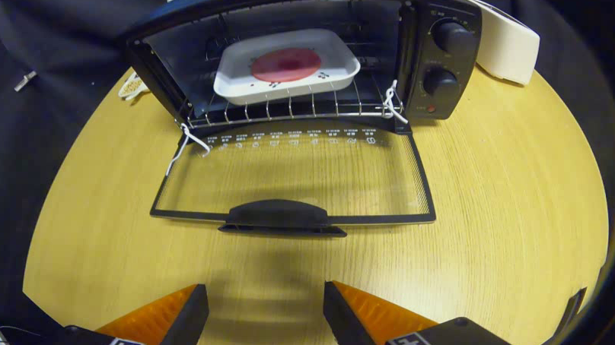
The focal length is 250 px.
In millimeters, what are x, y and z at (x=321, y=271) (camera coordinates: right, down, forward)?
(16, 104, 213)

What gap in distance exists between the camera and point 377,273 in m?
0.207

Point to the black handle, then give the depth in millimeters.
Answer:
(281, 216), 204 millimeters

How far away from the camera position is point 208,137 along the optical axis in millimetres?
320

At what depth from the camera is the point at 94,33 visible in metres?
0.408

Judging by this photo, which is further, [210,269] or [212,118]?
[212,118]

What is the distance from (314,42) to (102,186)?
396 mm

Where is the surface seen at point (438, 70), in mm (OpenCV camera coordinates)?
(135, -117, 205)

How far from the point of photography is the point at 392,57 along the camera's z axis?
22.9cm

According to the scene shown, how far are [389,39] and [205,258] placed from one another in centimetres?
32.9

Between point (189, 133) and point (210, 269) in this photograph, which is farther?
point (189, 133)

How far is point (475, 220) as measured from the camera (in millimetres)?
218

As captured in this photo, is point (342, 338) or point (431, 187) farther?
point (431, 187)

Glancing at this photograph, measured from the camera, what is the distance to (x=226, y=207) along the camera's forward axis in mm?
260

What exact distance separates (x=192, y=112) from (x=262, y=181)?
0.134m

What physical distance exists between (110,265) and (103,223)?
0.251 ft

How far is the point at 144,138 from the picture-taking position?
334 mm

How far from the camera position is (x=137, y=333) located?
0.066m

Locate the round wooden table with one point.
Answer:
(495, 223)

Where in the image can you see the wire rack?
(297,108)

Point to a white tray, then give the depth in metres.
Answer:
(287, 70), 0.252 metres

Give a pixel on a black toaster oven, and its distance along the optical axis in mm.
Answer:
(442, 56), 187 mm
